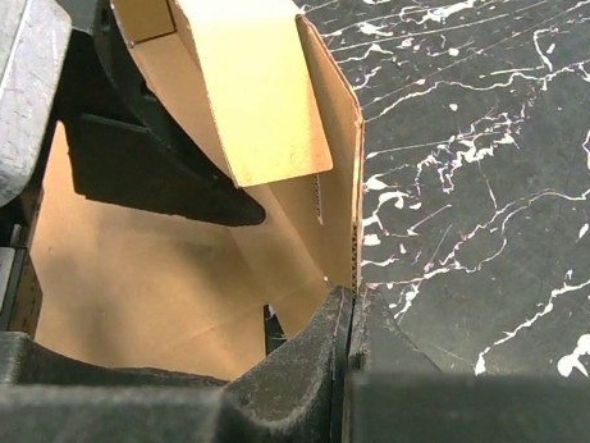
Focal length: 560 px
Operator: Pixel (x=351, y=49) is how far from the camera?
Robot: about 13.5 inches
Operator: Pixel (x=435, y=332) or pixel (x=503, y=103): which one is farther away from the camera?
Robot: pixel (x=503, y=103)
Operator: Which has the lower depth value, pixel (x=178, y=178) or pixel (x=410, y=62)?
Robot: pixel (x=178, y=178)
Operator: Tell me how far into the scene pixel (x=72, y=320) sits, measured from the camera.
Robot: about 10.0 inches
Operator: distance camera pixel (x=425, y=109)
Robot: about 12.3 inches
